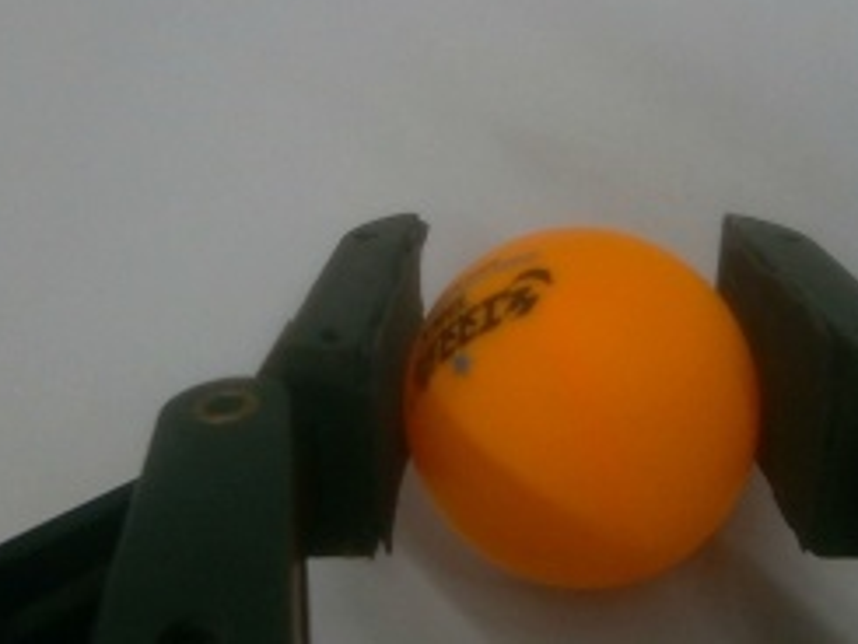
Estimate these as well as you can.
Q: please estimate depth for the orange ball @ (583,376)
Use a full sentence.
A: From the lens, the orange ball @ (583,376) is about 7.1 centimeters away.
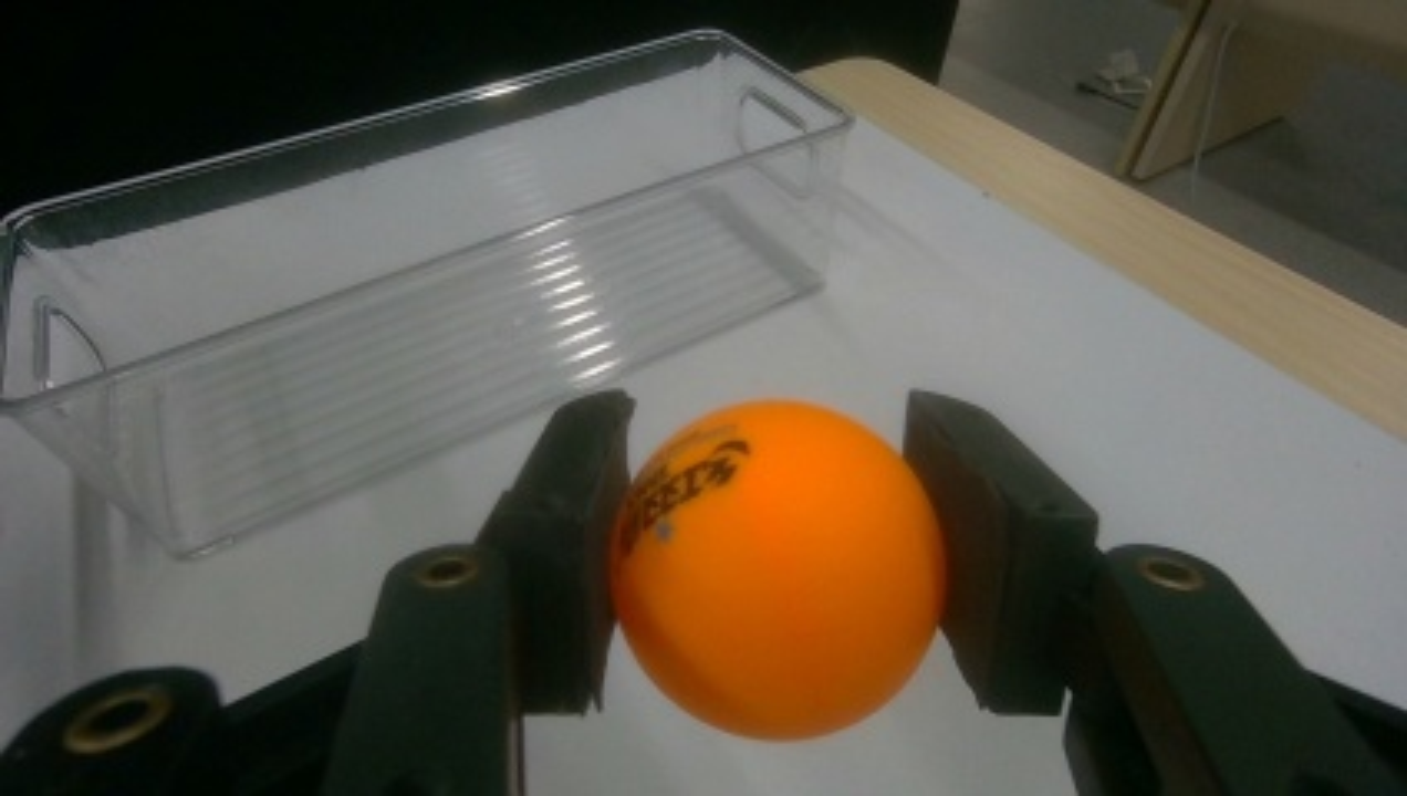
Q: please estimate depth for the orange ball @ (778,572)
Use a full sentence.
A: From the lens, the orange ball @ (778,572) is about 7.0 centimeters away.
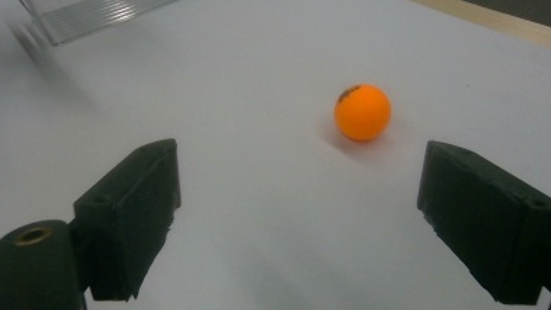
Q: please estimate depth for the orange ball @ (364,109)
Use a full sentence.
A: From the lens, the orange ball @ (364,109) is about 21.8 centimeters away.
